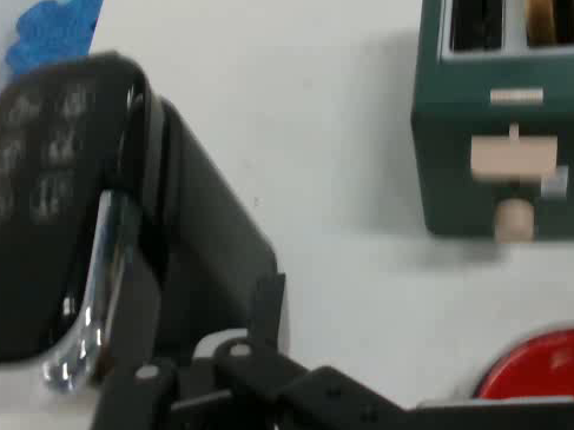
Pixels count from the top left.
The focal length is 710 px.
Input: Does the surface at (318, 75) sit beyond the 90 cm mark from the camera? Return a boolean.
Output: false
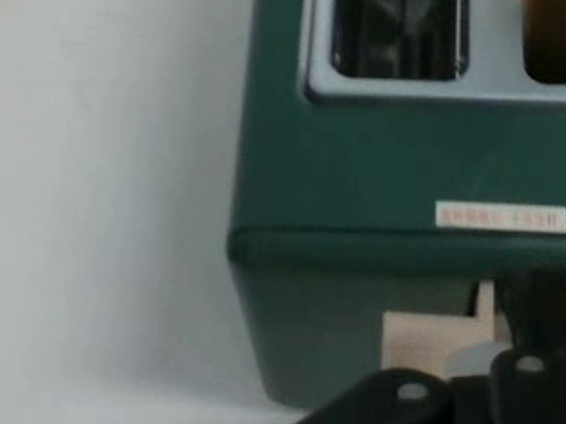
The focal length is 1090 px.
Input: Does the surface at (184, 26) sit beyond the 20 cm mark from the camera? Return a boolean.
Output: true
